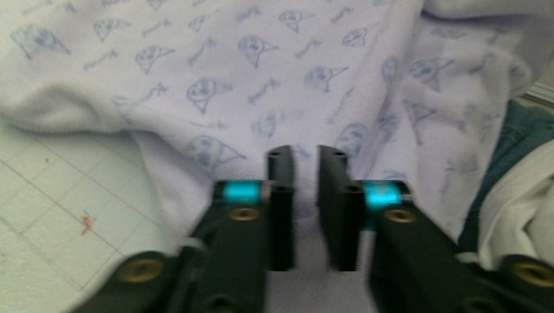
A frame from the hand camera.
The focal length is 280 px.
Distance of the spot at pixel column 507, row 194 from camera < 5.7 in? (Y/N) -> N
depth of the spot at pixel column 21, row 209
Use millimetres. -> 149 mm
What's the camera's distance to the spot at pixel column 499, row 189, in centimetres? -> 23.9 cm
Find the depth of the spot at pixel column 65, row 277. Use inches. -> 5.1 in
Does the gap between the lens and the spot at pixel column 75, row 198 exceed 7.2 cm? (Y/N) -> Y
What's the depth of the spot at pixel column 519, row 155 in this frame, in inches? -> 10.6 in
